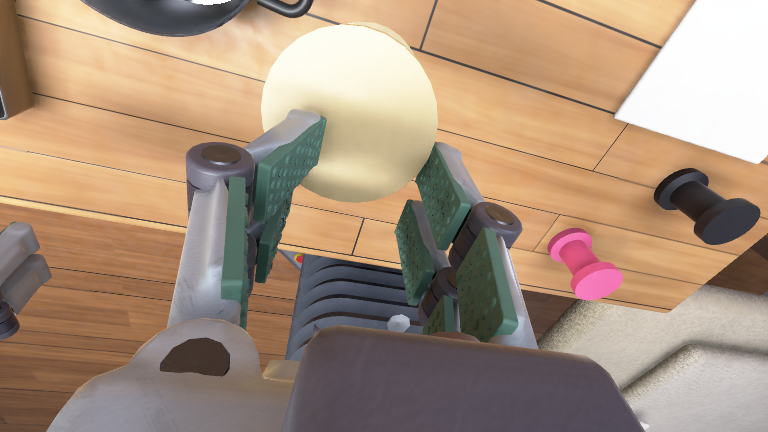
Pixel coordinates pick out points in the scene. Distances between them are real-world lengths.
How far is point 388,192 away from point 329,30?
64 millimetres

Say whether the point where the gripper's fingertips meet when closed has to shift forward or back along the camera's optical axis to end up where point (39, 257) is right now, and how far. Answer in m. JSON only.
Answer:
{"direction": "forward", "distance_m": 0.110}

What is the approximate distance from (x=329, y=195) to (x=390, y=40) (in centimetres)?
6.5

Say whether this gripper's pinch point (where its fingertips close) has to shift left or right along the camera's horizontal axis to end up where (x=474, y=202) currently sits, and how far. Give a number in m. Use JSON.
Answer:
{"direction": "right", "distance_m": 0.041}

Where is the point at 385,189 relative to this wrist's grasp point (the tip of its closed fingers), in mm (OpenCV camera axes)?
(12, -4, 10)

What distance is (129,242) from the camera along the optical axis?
1438mm

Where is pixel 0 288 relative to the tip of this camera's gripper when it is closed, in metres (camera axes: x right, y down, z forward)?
(-0.239, 0.054, 0.086)

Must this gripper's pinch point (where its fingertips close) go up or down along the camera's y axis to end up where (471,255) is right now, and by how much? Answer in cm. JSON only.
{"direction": "down", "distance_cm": 1.8}

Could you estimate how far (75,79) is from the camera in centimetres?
37.0

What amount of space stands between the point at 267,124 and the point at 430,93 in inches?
2.50

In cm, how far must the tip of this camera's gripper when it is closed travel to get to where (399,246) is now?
3.5

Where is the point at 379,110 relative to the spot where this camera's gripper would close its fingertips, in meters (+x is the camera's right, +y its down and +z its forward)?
(0.009, -0.033, -0.007)

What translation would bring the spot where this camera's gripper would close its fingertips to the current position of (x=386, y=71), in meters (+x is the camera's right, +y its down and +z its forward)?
(0.012, -0.045, -0.014)

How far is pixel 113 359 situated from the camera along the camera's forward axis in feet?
6.352

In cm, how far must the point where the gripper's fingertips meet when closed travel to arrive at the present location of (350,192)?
1.2

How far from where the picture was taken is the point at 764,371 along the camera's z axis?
938mm

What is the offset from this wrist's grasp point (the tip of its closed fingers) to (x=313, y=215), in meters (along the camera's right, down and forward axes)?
(-0.093, 0.006, 0.366)

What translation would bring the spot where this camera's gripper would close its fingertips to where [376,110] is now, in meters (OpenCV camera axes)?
(0.008, -0.033, -0.007)

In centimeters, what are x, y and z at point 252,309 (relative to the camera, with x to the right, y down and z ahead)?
(-67.8, 48.2, 175.3)

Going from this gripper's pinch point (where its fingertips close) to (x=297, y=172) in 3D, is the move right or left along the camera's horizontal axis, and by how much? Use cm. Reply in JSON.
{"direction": "left", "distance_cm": 1.8}
